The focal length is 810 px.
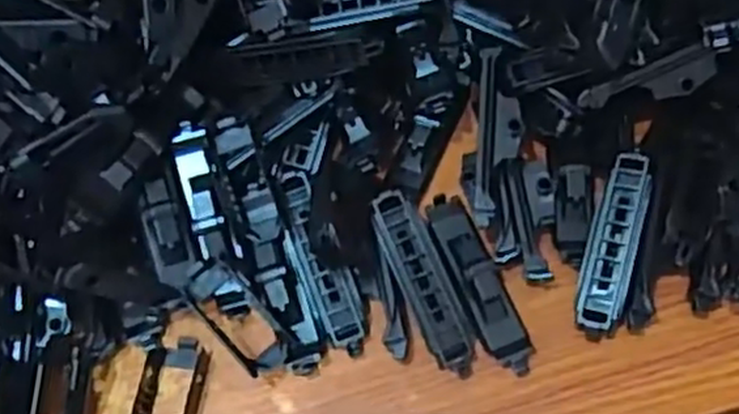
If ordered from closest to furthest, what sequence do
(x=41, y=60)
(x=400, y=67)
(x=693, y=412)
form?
(x=41, y=60) < (x=693, y=412) < (x=400, y=67)

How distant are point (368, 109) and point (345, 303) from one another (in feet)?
0.274

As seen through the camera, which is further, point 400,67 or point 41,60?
point 400,67

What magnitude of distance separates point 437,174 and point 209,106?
0.105m

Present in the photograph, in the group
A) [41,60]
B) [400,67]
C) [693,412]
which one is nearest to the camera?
[41,60]

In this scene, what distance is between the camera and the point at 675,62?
339 millimetres

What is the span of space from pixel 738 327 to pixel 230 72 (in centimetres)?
24.1

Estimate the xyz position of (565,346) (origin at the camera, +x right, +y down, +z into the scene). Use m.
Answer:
(0.081, 0.058, 0.334)

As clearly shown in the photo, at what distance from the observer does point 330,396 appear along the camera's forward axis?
33.4 cm

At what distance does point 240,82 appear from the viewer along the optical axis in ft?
1.182

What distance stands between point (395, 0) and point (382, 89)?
0.134 feet

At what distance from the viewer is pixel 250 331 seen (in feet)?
1.146

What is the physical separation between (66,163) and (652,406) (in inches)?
9.78

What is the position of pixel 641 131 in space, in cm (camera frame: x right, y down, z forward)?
(12.7, -3.5, 37.4)

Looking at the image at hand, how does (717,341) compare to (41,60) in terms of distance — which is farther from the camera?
(717,341)

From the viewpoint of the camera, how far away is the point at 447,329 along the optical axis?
0.330m

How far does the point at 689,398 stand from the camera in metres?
0.320

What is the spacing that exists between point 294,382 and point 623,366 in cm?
13.5

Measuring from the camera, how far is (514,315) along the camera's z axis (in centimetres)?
33.6

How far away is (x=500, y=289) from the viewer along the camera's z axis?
0.332m

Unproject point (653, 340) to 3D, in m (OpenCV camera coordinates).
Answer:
(0.117, 0.055, 0.330)

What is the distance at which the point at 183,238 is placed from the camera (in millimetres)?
334

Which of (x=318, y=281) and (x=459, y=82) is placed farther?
(x=459, y=82)
